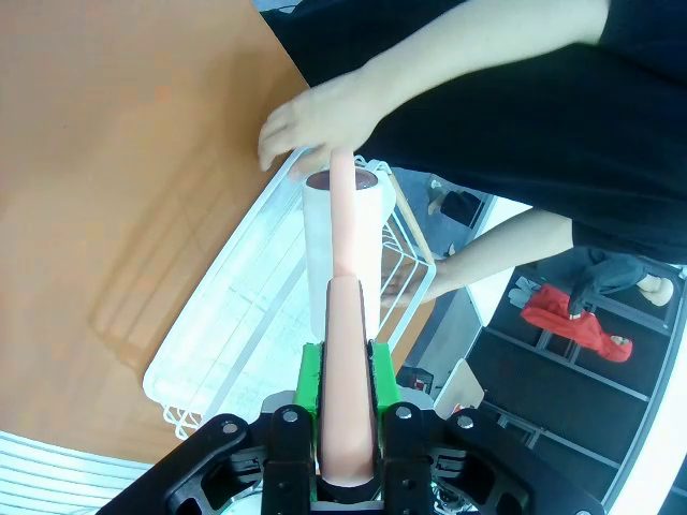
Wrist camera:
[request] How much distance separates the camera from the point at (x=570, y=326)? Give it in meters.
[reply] ~2.775 meters.
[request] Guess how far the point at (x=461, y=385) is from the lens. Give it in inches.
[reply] ~78.4 inches.
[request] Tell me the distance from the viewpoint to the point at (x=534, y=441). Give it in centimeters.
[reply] ~383.1 centimeters.
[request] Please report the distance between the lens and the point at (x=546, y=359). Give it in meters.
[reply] ~4.320 meters.
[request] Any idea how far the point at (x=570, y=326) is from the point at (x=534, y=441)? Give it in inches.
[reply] ~75.6 inches.
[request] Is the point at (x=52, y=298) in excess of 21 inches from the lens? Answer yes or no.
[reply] No.
